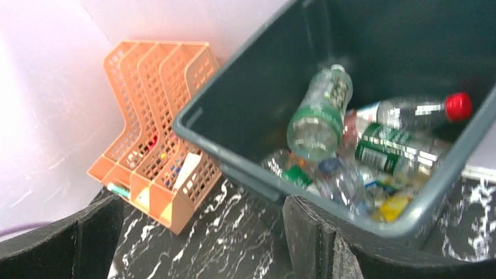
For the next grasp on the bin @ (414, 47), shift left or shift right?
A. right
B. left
A
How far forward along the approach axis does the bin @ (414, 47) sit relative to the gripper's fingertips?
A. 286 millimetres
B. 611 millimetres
A
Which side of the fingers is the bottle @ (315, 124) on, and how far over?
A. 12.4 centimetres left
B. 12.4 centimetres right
B
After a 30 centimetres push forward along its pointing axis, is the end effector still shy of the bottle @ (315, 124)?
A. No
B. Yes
A
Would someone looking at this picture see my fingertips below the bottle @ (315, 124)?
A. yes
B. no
A
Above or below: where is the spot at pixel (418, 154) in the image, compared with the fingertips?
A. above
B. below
A
